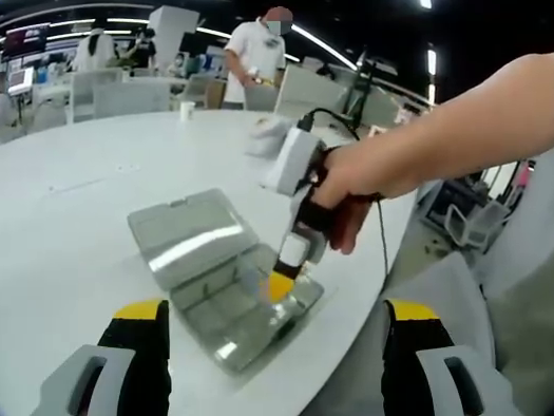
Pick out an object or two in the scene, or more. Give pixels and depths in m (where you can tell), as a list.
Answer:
- box [232,300]: 0.283 m
- counter [42,238]
- white shirt [256,52]: 1.330 m

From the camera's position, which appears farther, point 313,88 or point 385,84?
point 385,84

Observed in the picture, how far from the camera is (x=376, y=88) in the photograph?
419.5 centimetres

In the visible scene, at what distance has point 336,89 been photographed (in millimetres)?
1524

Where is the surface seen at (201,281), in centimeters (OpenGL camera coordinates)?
(-9.3, -9.0, -25.4)

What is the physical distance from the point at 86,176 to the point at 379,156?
0.59 metres

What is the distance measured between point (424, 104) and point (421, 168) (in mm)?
5413

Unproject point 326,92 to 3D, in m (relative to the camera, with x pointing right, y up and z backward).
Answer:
(0.361, 0.832, -1.439)

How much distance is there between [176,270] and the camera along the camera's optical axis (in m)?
0.25

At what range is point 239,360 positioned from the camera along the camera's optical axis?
0.699 feet

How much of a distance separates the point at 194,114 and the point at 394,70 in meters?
4.52

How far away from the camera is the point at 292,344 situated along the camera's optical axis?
0.819ft

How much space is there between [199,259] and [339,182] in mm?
200

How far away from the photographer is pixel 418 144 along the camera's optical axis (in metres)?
0.16

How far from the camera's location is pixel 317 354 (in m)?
0.24

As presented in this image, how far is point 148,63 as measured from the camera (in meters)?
2.42

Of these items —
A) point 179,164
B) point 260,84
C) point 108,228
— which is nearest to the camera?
point 108,228

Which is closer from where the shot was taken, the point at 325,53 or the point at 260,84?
the point at 260,84
